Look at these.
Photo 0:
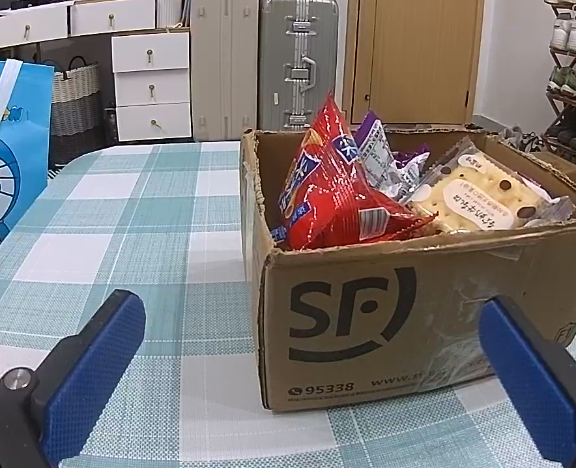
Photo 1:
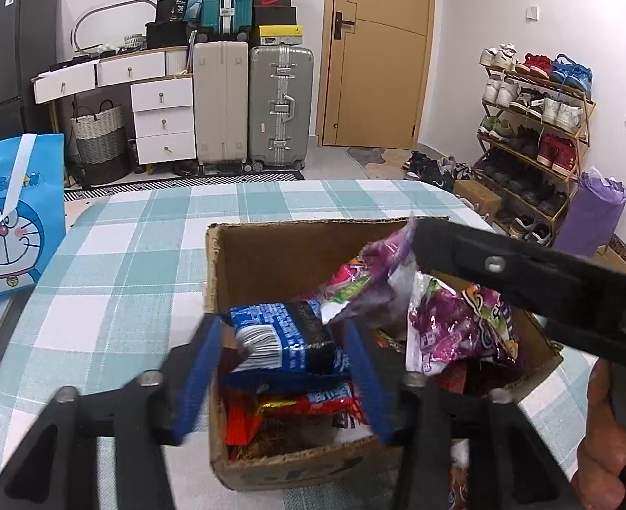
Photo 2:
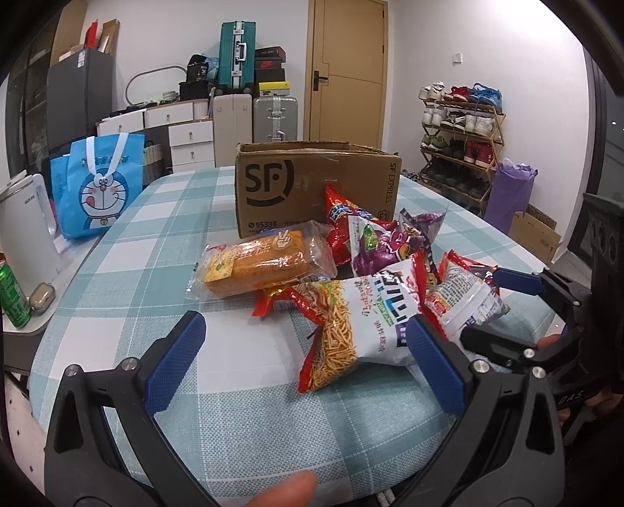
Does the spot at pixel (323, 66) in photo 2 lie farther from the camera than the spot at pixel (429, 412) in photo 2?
yes
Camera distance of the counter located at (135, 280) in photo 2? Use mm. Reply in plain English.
The z-distance from the camera to the counter located at (135, 280) in photo 2 is 253 mm.
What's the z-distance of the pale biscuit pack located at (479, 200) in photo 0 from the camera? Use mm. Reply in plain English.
The pale biscuit pack located at (479, 200) in photo 0 lies at roughly 232 mm from the camera.
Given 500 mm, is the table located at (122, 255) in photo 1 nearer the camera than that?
yes
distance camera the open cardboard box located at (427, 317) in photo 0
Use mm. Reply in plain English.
From where the picture was taken, the open cardboard box located at (427, 317) in photo 0 is about 197 mm away.
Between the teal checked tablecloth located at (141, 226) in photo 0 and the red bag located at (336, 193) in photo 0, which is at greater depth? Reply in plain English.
Measured from the camera, the farther of the teal checked tablecloth located at (141, 226) in photo 0 and the red bag located at (336, 193) in photo 0 is the teal checked tablecloth.
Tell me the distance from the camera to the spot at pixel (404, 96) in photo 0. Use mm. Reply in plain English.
The camera's distance to the spot at pixel (404, 96) in photo 0 comes out to 2828 mm.
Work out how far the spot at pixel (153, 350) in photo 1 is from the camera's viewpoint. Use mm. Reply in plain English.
Measured from the camera, the spot at pixel (153, 350) in photo 1 is 263 mm away.
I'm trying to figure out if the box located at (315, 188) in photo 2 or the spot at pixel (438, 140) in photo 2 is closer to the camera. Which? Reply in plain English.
Of the spot at pixel (438, 140) in photo 2 and the box located at (315, 188) in photo 2, the one nearer the lens is the box located at (315, 188) in photo 2.
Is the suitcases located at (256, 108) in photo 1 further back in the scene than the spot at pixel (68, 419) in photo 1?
yes
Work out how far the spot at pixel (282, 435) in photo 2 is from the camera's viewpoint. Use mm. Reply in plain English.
The picture puts the spot at pixel (282, 435) in photo 2 at a depth of 128 mm.
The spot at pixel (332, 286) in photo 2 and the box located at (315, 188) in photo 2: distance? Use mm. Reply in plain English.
The Euclidean distance from the spot at pixel (332, 286) in photo 2 to the box located at (315, 188) in photo 2 measures 172 mm.
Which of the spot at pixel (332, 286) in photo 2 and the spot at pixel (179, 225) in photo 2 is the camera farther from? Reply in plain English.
Comparing the spot at pixel (179, 225) in photo 2 and the spot at pixel (332, 286) in photo 2, the more distant object is the spot at pixel (179, 225) in photo 2.
